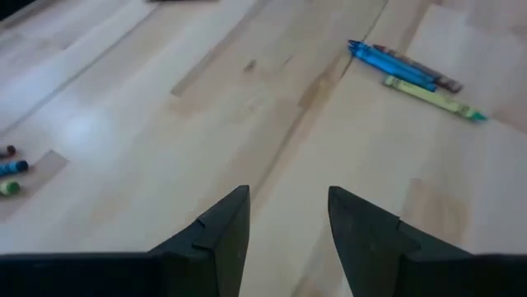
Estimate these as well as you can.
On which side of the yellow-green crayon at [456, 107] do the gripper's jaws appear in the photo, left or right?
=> left
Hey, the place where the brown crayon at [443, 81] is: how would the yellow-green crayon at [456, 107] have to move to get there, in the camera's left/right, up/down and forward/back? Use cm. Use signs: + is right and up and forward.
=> -0.4, 2.7, 1.1
